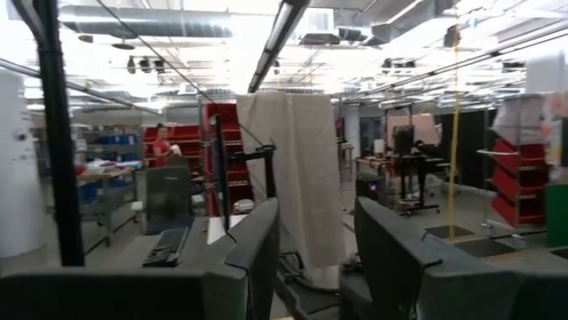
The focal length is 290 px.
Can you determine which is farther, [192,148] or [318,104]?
[192,148]

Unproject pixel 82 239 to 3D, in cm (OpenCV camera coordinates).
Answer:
(-48.1, 17.8, 66.3)

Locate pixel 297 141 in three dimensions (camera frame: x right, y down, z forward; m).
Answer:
(0.087, -0.191, 2.569)

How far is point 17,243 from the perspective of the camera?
3.381 m

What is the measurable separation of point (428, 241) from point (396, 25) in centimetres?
507.2

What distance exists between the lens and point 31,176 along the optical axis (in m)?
3.543

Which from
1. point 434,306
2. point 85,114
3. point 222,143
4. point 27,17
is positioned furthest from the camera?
point 85,114

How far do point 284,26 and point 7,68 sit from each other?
3.351m

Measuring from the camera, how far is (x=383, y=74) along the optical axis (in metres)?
5.589

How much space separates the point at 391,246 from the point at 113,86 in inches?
226.57

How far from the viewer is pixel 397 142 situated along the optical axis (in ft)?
16.956

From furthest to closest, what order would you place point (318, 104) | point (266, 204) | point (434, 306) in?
point (318, 104)
point (266, 204)
point (434, 306)

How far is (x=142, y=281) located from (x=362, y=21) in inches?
185.34

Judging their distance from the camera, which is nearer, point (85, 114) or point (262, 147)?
point (262, 147)

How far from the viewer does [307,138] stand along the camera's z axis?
2.596m

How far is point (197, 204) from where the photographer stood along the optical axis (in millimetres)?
3444

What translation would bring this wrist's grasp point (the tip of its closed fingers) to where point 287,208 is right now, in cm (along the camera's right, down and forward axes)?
(-1.9, 37.7, 241.6)

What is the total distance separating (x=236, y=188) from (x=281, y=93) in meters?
0.904

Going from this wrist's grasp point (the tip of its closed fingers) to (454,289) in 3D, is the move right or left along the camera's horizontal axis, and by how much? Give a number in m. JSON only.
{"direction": "right", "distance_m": 0.019}

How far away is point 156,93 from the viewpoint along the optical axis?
498.8cm

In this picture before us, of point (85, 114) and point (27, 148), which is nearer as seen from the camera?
point (27, 148)

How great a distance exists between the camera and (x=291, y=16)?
7.659 ft

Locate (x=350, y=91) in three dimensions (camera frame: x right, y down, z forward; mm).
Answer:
(1214, -1408, 5612)

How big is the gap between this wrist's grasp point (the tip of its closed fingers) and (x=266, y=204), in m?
0.021

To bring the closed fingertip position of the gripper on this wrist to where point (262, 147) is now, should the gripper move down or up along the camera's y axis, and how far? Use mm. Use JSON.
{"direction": "up", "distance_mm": 105}

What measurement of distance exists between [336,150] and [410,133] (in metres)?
3.024

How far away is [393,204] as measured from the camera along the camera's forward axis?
5311mm
